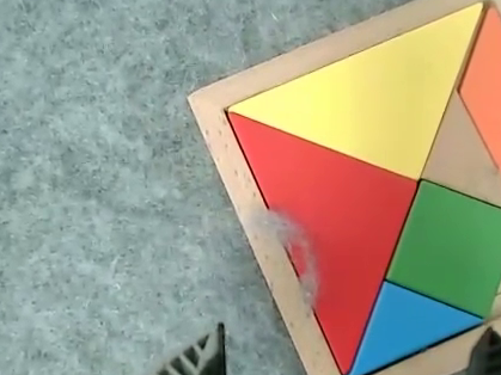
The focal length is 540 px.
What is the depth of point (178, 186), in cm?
19.0
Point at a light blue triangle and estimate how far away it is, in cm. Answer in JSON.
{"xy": [407, 324], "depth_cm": 17.4}
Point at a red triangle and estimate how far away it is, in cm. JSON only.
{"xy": [340, 234], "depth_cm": 17.7}
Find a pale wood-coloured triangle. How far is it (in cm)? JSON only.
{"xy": [465, 158], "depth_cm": 18.2}
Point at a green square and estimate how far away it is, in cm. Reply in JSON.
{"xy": [454, 246], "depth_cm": 17.6}
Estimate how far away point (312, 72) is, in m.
0.186
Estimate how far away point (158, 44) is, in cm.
19.7
